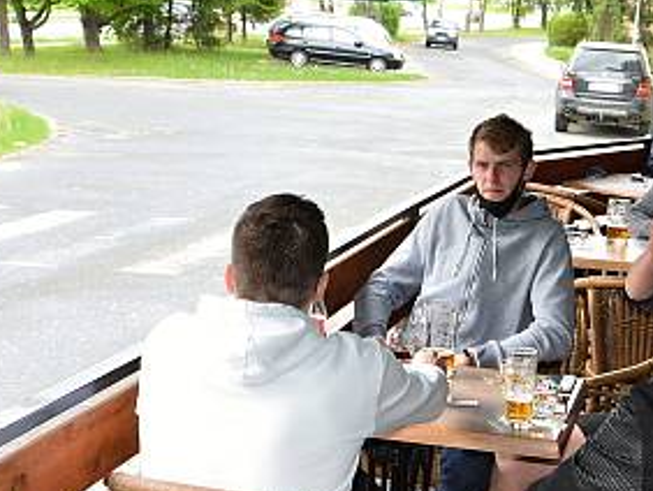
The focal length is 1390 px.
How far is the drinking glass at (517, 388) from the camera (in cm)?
326.2
